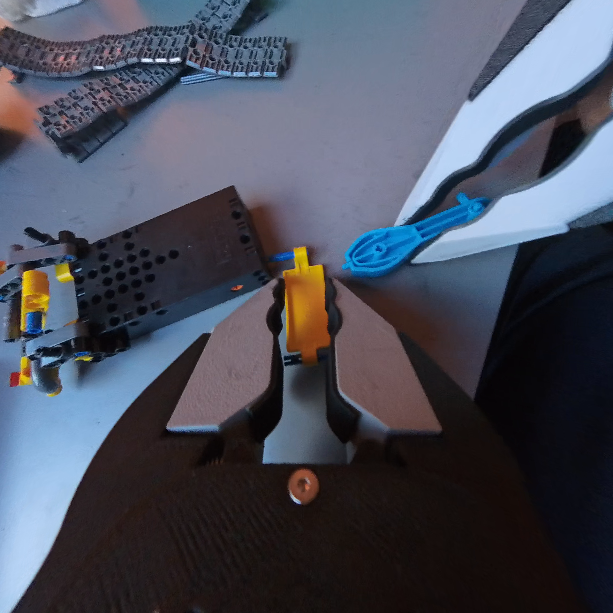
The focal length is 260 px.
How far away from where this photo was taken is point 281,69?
19.9 centimetres

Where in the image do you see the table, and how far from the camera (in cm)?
[348,132], 17.8 cm

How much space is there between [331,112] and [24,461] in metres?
0.29

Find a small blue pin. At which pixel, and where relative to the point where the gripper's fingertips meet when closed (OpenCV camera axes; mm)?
(281, 256), offset (-15, -15, 2)

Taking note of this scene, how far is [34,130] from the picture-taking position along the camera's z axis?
214mm

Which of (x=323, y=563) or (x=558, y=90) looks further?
(x=558, y=90)

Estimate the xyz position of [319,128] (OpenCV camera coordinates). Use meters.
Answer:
(0.009, -0.126, 0.182)

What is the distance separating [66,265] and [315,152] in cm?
16.9

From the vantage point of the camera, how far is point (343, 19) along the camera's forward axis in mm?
204

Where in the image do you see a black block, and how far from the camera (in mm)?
(166,265), 142 mm

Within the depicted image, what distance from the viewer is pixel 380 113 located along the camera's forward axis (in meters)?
0.18

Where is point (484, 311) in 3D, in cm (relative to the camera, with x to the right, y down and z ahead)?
(9.7, 0.3, 14.1)

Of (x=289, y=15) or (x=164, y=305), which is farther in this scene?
(x=289, y=15)

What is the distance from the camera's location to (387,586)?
0.127 feet

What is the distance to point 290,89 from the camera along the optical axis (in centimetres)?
19.3

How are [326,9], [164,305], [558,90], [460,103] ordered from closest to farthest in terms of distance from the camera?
[558,90]
[164,305]
[460,103]
[326,9]

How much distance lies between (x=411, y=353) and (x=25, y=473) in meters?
0.22

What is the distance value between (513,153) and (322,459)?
0.700 ft

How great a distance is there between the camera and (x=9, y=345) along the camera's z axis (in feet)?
0.55

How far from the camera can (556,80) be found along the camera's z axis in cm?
9.3
